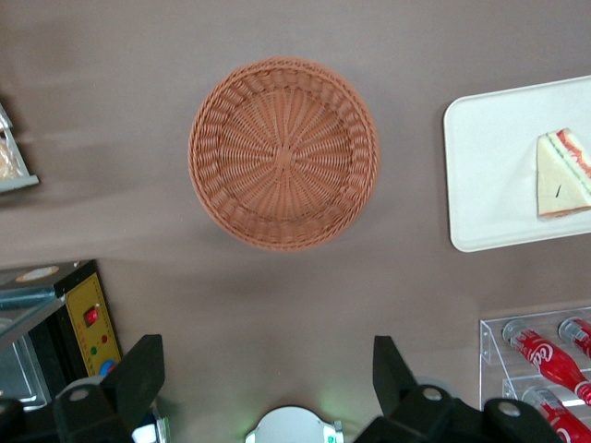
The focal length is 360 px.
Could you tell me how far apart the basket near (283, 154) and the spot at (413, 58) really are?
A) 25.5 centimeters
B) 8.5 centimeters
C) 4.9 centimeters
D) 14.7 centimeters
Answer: A)
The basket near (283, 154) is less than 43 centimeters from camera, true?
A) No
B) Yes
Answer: A)
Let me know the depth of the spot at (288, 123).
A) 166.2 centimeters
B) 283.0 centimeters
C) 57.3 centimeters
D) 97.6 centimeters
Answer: C)
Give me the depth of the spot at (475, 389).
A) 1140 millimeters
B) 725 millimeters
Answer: B)
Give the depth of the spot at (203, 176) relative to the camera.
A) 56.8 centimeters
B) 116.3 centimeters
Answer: A)
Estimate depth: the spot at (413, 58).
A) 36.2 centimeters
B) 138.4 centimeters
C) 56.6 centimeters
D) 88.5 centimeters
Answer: C)
